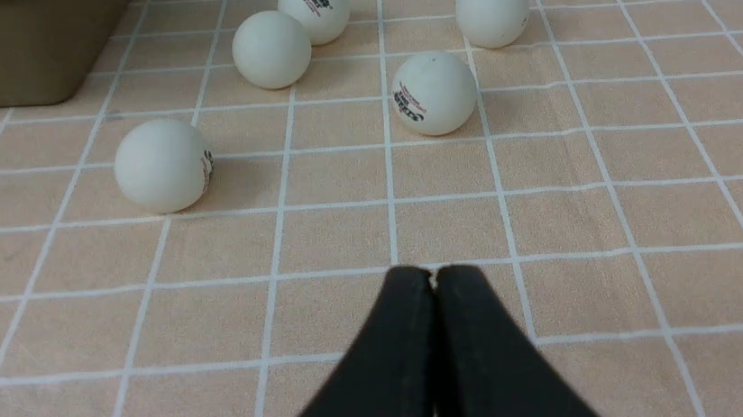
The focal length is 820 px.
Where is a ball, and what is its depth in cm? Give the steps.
Pixel: (162, 164)
Opposite edges: (120, 187), (207, 144)
Apparent span = √((207 - 120)² + (187 - 144)²) = 97 px
Actual span ≈ 3.9 cm
Distance from the camera = focal length × actual span / apparent span = 820 × 3.9 / 97 = 33.0 cm
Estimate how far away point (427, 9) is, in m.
0.488
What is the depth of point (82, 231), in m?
0.348
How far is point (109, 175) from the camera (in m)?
0.377
